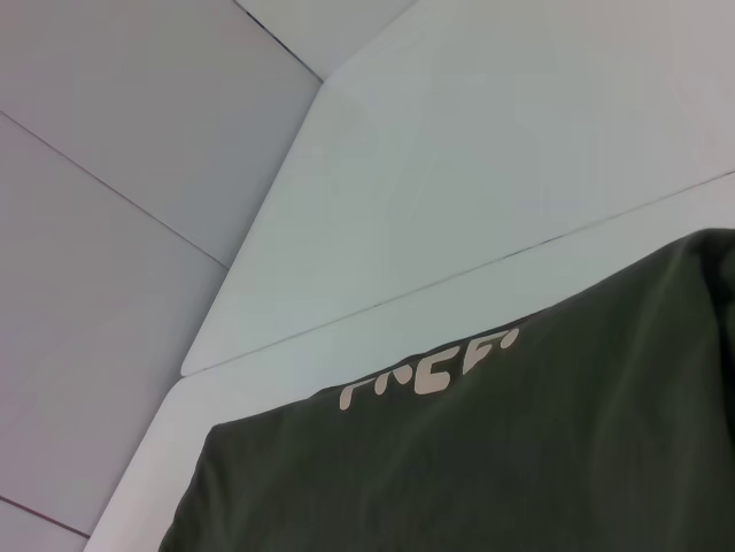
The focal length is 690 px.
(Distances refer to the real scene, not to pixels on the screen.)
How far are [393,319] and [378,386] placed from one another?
8.5 centimetres

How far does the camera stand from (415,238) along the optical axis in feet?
1.985

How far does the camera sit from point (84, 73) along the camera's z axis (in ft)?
3.111

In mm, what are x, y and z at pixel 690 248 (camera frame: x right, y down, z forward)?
(135, -12, 300)

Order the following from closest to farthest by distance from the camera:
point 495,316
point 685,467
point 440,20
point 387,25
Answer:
point 685,467 < point 495,316 < point 440,20 < point 387,25

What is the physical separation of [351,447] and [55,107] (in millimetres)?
678

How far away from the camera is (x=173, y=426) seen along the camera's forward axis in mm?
811

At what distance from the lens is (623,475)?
0.286 metres

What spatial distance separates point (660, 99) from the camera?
1.468ft

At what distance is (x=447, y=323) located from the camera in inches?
19.24

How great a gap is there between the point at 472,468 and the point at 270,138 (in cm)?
84.8

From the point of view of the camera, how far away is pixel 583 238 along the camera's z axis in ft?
1.394

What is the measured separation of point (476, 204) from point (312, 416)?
0.699 ft

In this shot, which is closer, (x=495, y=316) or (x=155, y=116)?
(x=495, y=316)

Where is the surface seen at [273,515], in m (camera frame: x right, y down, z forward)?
(-0.072, 0.171, 0.504)

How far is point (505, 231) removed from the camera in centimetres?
49.8

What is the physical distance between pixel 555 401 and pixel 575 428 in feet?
0.060

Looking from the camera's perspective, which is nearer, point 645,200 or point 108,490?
point 645,200

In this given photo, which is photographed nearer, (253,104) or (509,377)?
(509,377)

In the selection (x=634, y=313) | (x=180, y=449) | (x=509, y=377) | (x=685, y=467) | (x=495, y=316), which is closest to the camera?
(x=685, y=467)

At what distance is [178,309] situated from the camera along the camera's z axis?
0.955 m

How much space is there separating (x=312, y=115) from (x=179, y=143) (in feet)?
0.777

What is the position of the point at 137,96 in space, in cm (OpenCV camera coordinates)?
(-33.5, -25.7, 99.1)
